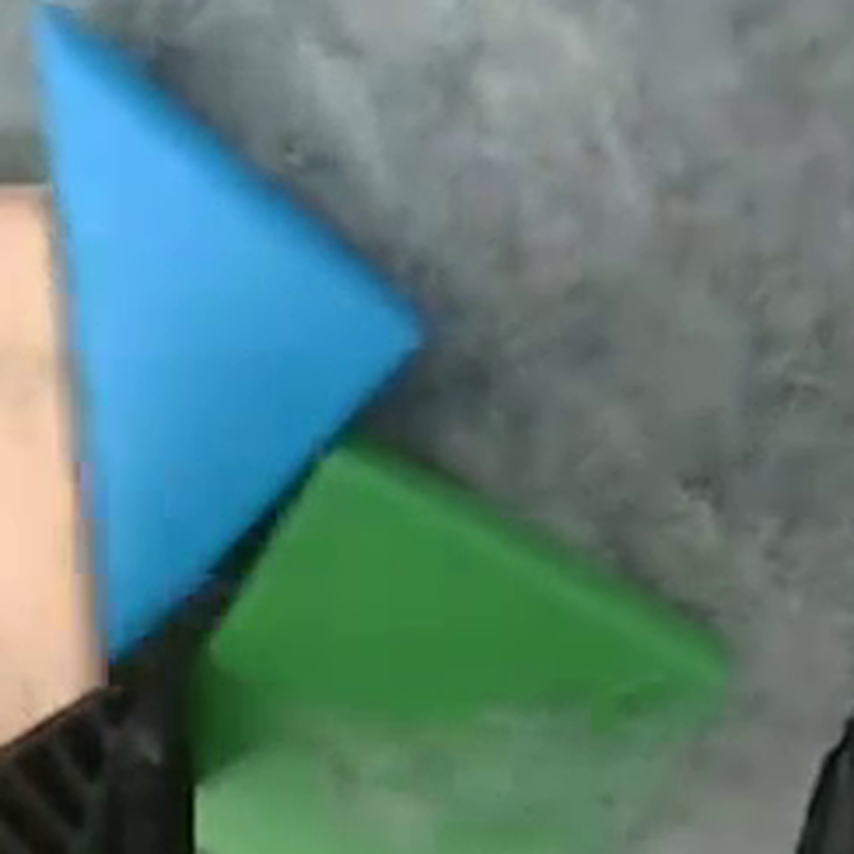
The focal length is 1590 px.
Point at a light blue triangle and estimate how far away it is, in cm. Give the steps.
Position in the image: (190, 341)
Edges: (68, 335), (399, 300)
Size in the image = √((399 - 68)² + (335 - 300)²) = 333 px
Actual size ≈ 2.4 cm
Depth = focal length × actual size / size in the image = 1590 × 2.4 / 333 = 11.5 cm
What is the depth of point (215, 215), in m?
0.113
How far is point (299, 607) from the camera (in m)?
0.123
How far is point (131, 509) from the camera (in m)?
0.120
